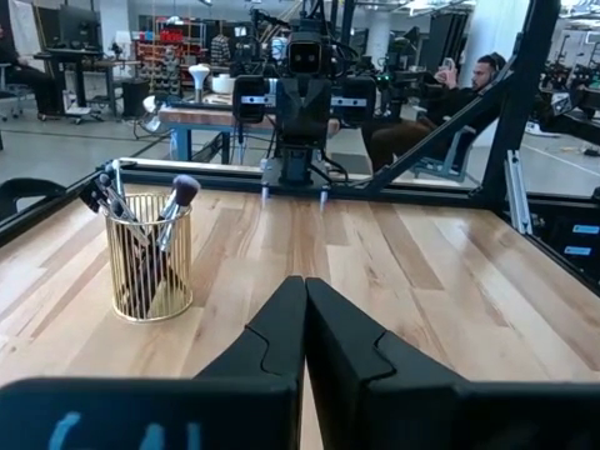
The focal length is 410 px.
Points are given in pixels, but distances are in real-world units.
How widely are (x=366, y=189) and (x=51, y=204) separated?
52.0 cm

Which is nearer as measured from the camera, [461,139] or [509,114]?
[509,114]

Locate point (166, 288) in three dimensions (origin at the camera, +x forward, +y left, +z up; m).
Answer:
(0.379, 0.128, -0.060)

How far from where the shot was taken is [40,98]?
14.233 feet

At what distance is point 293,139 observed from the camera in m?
0.720

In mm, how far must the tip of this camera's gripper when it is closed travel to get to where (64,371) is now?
285

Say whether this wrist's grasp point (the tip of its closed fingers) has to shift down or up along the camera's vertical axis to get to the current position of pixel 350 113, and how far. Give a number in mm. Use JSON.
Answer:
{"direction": "up", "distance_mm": 174}

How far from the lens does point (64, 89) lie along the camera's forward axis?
440.1 centimetres

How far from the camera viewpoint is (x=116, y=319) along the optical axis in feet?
1.211

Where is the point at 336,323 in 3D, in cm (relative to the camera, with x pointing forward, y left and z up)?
(7.9, -0.7, -1.9)

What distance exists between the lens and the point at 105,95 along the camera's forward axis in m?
4.705

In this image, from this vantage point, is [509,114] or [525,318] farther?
[509,114]

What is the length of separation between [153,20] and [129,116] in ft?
3.911

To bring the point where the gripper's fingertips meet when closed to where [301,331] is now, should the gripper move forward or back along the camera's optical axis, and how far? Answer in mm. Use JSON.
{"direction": "back", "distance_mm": 36}

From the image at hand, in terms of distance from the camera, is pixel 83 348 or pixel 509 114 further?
pixel 509 114

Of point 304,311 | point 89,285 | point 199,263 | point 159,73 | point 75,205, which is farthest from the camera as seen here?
point 159,73

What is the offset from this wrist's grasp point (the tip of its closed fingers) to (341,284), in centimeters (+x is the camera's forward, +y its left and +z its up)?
(35.7, -4.4, -4.8)

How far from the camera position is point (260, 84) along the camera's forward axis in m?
0.557

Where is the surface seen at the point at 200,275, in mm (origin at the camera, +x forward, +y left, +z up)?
(457, 114, -58)

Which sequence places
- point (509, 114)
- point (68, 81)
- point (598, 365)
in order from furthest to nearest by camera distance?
point (68, 81), point (509, 114), point (598, 365)

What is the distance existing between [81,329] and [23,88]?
508.8cm

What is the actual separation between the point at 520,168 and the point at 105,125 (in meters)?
4.873

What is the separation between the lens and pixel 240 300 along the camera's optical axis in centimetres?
41.8

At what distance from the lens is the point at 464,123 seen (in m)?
0.701

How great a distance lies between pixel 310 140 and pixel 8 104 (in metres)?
5.429

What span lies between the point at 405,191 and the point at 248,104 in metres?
0.345

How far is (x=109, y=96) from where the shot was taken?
4.569 metres
